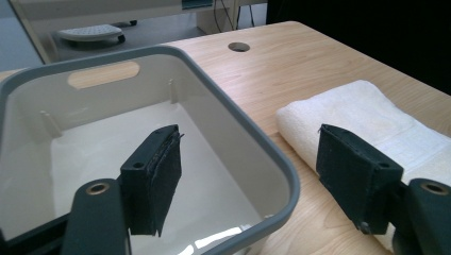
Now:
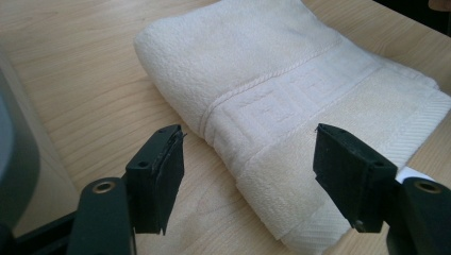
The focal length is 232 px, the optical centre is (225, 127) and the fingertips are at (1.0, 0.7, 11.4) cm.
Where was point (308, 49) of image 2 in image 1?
[393, 128]
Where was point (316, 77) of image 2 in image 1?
[402, 148]
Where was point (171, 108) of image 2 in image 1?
[298, 156]
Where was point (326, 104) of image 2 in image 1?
[411, 167]
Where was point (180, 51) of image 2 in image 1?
[314, 124]
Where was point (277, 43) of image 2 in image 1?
[371, 122]
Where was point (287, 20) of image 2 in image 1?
[375, 106]
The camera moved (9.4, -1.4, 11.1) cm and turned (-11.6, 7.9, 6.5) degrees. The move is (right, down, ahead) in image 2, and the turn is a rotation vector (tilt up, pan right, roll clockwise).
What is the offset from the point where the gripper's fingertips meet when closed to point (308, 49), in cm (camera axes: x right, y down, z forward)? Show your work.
Match in image 1: (393, 128)
Lens distortion: small
Without the rotation = (393, 128) rotated by (11.6, -7.9, -6.5) degrees = (349, 66)
Shift in x = 349 - 308 = 41 px
Pixels from centre = 349 - 225 = 124 px
Depth = (focal length · move right - pixels from centre · move ahead) / shift = (232 · 9.4 - 124 · 11.1) / 41 = (2180.8 - 1376.4) / 41 = 804.4 / 41 = 19.6 cm
Right of the camera = (x - centre x) · depth / focal length = (308 - 225) · 19.6 / 232 = 7.0 cm
Down from the camera = (y - centre y) · depth / focal length = (49 - 127) · 19.6 / 232 = -6.6 cm
From the fingertips = (right, down, depth) - fingertips = (7.0, -6.6, 19.6) - (1.0, 0.7, 11.4) = (6.0, -7.3, 8.2) cm
Would closing now pinch that exact spot? no
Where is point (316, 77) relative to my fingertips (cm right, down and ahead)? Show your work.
Match in image 1: (402, 148)
Lens distortion: small
Without the rotation = (402, 148) rotated by (11.6, -7.9, -6.5) degrees = (356, 84)
Shift in x = 356 - 316 = 40 px
Pixels from centre = 356 - 225 = 131 px
Depth = (focal length · move right - pixels from centre · move ahead) / shift = (232 · 9.4 - 131 · 11.1) / 40 = (2180.8 - 1454.1) / 40 = 726.7 / 40 = 18.2 cm
Right of the camera = (x - centre x) · depth / focal length = (316 - 225) · 18.2 / 232 = 7.1 cm
Down from the camera = (y - centre y) · depth / focal length = (77 - 127) · 18.2 / 232 = -3.9 cm
From the fingertips = (right, down, depth) - fingertips = (7.1, -3.9, 18.2) - (1.0, 0.7, 11.4) = (6.1, -4.6, 6.8) cm
Would closing now pinch that exact spot? no
